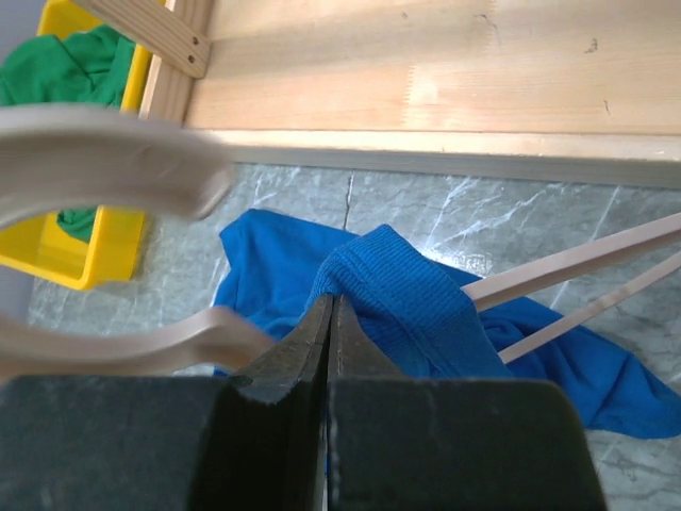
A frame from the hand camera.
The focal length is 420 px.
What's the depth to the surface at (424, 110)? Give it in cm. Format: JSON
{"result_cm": 35.6}
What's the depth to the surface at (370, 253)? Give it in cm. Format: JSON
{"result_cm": 15.5}
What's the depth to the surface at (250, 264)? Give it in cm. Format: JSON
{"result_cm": 39.8}
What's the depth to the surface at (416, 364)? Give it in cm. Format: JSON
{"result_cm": 14.4}
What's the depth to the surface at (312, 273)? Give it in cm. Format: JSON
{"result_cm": 37.6}
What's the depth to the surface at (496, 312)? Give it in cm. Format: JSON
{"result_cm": 29.7}
